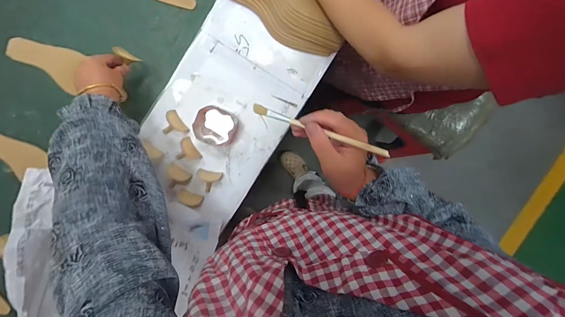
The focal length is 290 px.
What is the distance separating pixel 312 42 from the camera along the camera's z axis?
1.790ft

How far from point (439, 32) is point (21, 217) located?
69.7 cm

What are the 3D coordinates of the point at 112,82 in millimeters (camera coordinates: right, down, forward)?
(-282, -126, 478)

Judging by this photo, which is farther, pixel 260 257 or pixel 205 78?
pixel 205 78

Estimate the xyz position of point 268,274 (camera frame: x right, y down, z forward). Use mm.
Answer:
(-14, 119, 295)

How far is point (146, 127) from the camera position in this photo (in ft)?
1.850

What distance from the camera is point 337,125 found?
32.4 cm

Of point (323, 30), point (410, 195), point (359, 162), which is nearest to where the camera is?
point (359, 162)

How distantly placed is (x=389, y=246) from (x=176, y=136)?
1.457 ft

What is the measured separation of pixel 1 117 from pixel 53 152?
1.151ft

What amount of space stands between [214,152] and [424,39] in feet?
1.343

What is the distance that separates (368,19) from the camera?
1.428 ft

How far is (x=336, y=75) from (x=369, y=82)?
147 mm

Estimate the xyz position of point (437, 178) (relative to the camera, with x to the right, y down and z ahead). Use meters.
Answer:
(0.949, 0.124, 1.765)

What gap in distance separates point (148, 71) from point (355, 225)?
522 mm

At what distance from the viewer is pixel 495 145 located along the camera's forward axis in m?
1.376

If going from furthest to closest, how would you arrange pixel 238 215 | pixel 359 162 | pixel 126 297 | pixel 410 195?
pixel 238 215, pixel 410 195, pixel 359 162, pixel 126 297

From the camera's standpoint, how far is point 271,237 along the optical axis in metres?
0.382

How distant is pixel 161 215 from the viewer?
15.95 inches

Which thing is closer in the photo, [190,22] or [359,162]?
[359,162]

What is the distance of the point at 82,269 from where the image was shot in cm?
28.4

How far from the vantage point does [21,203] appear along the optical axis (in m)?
0.482
